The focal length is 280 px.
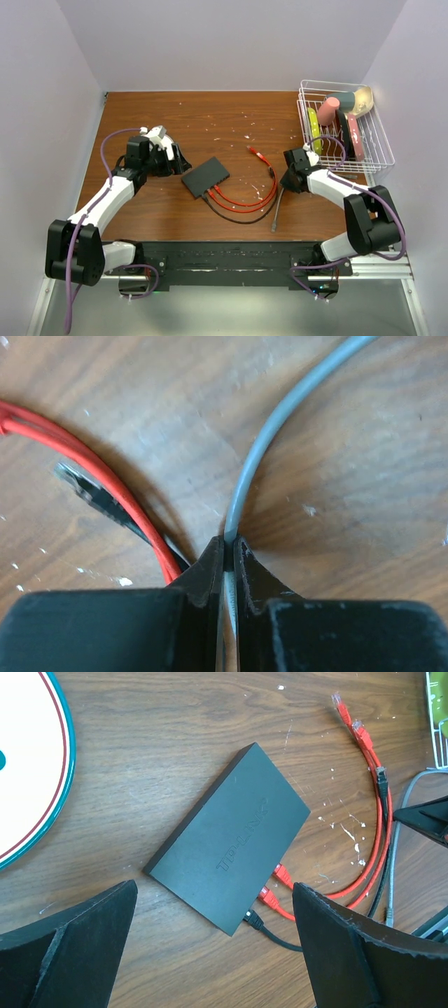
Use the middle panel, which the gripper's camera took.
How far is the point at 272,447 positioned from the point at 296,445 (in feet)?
0.034

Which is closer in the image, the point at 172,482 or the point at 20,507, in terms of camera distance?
the point at 172,482

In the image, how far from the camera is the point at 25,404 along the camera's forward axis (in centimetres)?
15.1

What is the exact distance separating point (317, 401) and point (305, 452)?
0.072ft

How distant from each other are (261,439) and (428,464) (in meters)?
0.072

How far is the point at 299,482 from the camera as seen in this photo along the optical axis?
133mm

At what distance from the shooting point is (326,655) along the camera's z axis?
3.0 centimetres

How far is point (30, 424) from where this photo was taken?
15.2 centimetres

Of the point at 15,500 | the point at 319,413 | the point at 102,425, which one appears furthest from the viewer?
the point at 15,500

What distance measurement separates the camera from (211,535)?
0.505 feet

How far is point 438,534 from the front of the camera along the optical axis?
12.6cm

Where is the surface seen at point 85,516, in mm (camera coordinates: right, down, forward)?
(-82, 7, 169)

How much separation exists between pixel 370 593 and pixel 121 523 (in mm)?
137

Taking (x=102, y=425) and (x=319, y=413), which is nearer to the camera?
(x=319, y=413)

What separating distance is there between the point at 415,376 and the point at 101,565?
0.191 meters

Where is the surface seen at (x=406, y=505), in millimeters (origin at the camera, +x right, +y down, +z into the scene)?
(83, 1, 125)

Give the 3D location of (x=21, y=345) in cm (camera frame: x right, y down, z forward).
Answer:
(-9.8, -7.7, 14.0)

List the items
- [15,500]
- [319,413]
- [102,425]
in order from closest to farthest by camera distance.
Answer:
[319,413], [102,425], [15,500]

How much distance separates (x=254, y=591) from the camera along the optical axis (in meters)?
0.080

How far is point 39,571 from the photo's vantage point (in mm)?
196

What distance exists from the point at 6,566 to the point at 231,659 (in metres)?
0.171

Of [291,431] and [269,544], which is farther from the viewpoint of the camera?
[269,544]

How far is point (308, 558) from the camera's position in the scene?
146 millimetres
